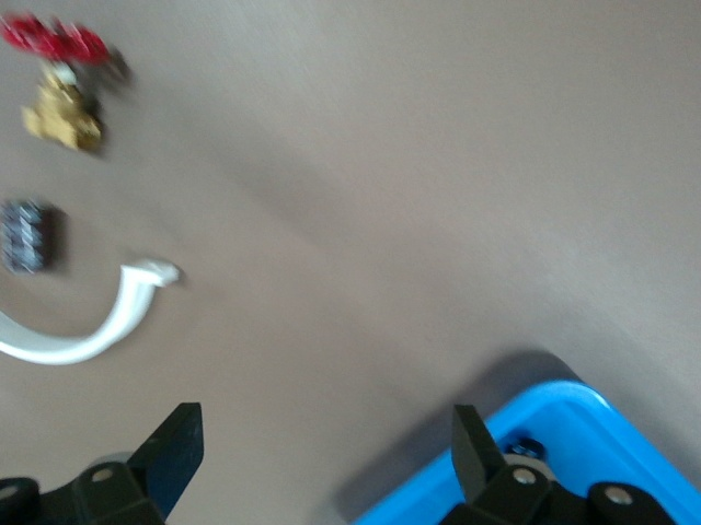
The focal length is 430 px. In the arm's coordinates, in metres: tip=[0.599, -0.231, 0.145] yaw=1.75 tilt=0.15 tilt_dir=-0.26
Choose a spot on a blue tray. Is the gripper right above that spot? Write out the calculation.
Blue tray: at (563, 415)
Where the gripper would land: (352, 307)
Error right in the image ≈ 0.156 m
Error up in the image ≈ -0.084 m
Image right, in the arm's axes = (cos(yaw), sin(yaw)) = (cos(1.75), sin(1.75)) = (-0.178, 0.984)
Image up, in the arm's axes = (-sin(yaw), cos(yaw)) = (-0.984, -0.178)
Move = error right * image right + error up * image up = 0.156 * (-0.178, 0.984) + (-0.084) * (-0.984, -0.178) = (0.055, 0.168) m
New position = tip + move = (0.599, -0.231) + (0.055, 0.168) = (0.654, -0.063) m
Distance to move = sqrt(0.055^2 + 0.168^2) = 0.177 m
Lined up (within 0.02 m)? 0.177 >= 0.02, so no
